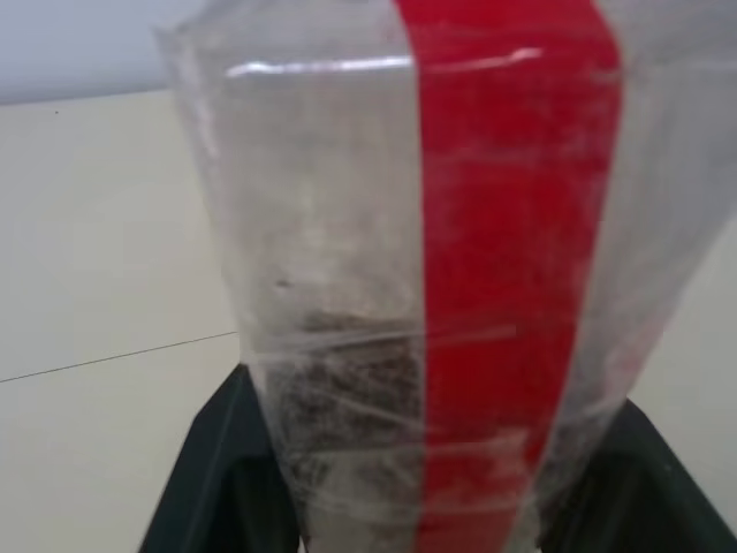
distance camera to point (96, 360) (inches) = 7.2
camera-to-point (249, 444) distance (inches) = 2.4
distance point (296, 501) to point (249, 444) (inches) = 0.5
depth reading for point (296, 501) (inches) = 2.6
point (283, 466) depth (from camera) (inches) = 2.5
